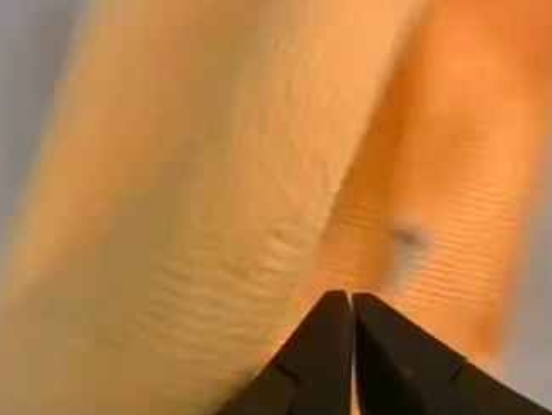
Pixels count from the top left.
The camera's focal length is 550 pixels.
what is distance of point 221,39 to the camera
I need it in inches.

Close to 4.4 inches.

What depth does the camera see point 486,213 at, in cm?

Roughly 13.5 centimetres from the viewpoint.

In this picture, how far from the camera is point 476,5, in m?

Roughly 0.132 metres from the viewpoint.

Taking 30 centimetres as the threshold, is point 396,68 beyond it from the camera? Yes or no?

No.

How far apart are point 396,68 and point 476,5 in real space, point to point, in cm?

Around 2.6 centimetres, point to point.

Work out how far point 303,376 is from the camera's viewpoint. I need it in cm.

The camera is 7.0 centimetres from point 303,376.

